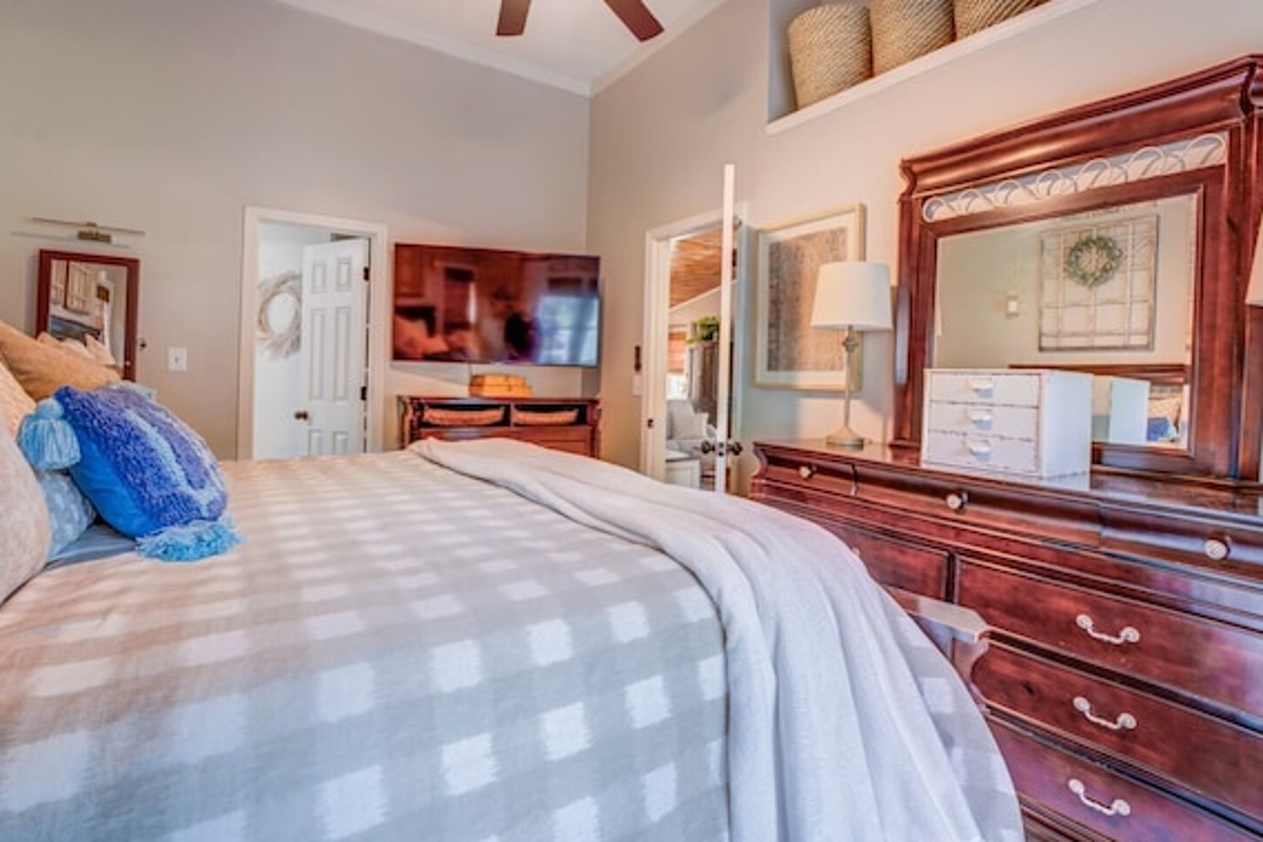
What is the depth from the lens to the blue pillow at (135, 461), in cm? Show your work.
Opposite edges: (124, 384), (165, 561)
True size across the view ≈ 30.0 cm
Size in the image = sqrt((165 - 124)^2 + (561 - 384)^2) = 182 px
Focal length ≈ 670 px
Depth = focal length * true size / size in the image = 670 * 30.0 / 182 = 110.4 cm
